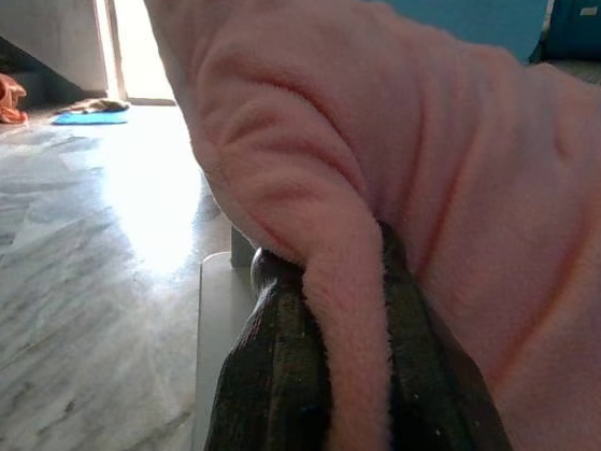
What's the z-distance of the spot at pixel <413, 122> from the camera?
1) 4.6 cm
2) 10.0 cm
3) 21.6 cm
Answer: 2
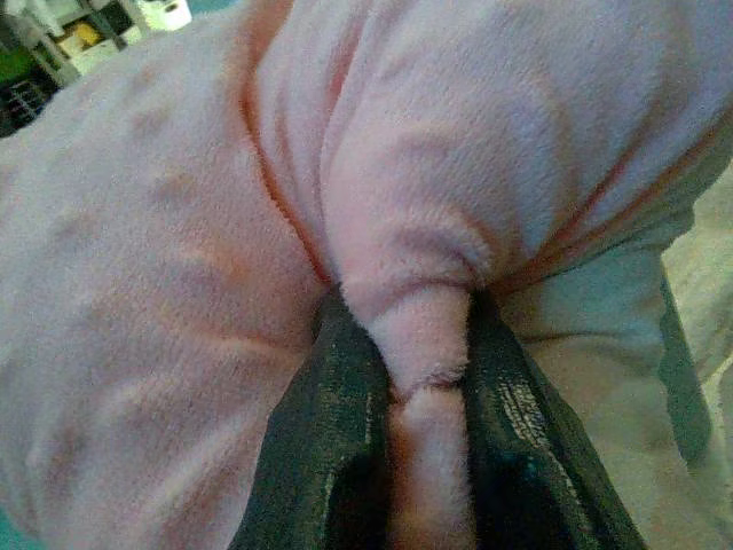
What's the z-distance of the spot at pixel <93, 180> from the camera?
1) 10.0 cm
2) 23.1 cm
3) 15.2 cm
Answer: 1
